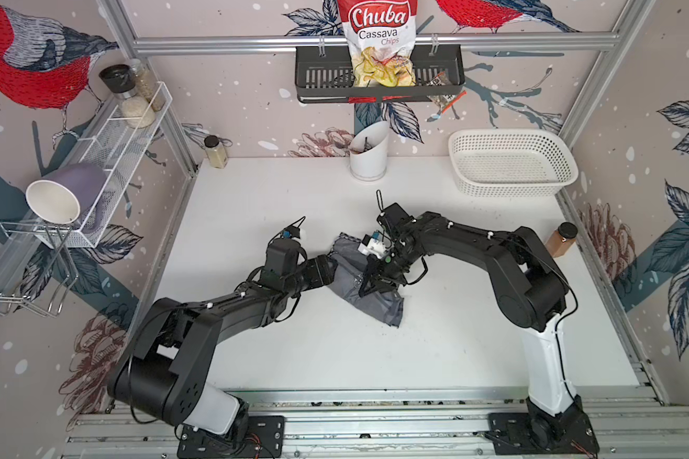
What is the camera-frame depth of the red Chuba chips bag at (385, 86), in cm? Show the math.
Actual size ≈ 14.1 cm
Opposite edges: (355, 86), (415, 85)
Apparent size = sqrt((415 - 355)^2 + (86 - 85)^2) = 60 px
Focal length ≈ 380 px
Distance = focal length * actual size / apparent size = 380 * 14.1 / 60 = 89.3 cm
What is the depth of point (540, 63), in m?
1.042
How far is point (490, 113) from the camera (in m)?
1.176
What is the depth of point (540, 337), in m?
0.573
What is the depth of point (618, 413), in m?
0.781
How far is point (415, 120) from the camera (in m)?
1.189
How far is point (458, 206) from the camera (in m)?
1.175
